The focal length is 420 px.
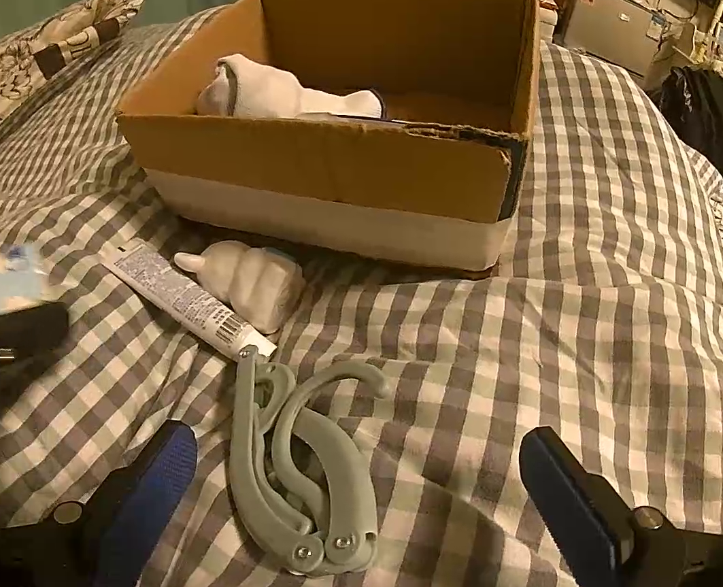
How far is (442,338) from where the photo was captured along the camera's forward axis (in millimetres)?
182

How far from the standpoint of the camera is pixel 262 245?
24.7cm

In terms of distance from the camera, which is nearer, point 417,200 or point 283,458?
point 283,458

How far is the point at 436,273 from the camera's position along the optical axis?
220 millimetres

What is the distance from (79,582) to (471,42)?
0.349 metres

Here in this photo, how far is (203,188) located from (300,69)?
0.183 metres

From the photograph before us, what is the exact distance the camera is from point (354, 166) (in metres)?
0.172

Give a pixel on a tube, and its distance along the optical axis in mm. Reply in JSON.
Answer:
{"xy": [187, 292], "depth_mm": 214}

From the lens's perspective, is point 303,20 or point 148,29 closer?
point 303,20

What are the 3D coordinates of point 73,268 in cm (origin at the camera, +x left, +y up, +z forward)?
(15.7, 1.5, 19.0)

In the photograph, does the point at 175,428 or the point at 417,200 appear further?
the point at 417,200

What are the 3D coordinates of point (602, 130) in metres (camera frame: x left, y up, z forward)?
(-0.184, 0.126, 0.265)

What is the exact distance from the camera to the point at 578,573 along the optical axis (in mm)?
65

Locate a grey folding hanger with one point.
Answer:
(306, 485)

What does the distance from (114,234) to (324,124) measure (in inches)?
5.93

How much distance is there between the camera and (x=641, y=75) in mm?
1277

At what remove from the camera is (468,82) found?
0.974 ft

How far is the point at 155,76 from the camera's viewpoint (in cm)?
20.7

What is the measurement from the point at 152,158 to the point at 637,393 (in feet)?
0.891
